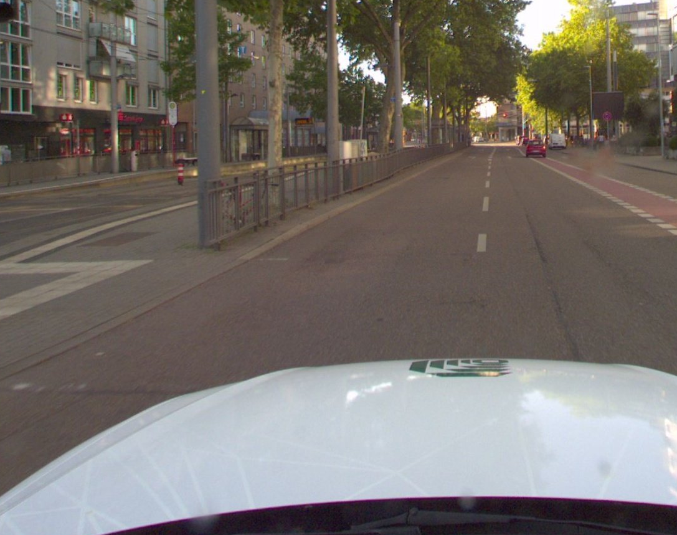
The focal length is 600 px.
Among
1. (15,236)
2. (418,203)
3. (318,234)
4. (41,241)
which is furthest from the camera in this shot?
(418,203)

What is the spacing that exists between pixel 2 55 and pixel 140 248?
39713 millimetres

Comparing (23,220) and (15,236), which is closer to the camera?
(15,236)

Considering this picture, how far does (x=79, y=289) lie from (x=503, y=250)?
16.0 feet

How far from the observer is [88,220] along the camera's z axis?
1290 cm

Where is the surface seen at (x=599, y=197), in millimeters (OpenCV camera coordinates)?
(6448, -1589, 14092)

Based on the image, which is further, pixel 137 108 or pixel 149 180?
pixel 137 108

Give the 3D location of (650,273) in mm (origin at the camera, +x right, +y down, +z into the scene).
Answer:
(3392, 113, 6257)

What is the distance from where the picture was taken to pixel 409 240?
9010 mm

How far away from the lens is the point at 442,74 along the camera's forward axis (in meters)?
46.4

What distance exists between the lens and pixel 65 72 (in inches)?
1752

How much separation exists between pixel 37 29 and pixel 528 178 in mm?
35526

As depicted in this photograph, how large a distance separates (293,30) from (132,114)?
22.2 meters

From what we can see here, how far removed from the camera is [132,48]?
51.9m

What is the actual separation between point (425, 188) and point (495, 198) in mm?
4431

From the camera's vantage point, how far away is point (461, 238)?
886 cm

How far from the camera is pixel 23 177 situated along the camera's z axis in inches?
1040

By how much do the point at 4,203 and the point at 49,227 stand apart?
26.4ft

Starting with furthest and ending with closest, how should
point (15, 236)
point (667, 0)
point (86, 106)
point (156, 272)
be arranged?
point (667, 0) > point (86, 106) > point (15, 236) > point (156, 272)

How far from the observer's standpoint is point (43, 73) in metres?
42.6

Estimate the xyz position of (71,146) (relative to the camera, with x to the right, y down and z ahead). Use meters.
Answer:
(-18.49, -8.72, 46.19)

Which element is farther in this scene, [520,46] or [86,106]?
[520,46]

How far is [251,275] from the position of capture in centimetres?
731
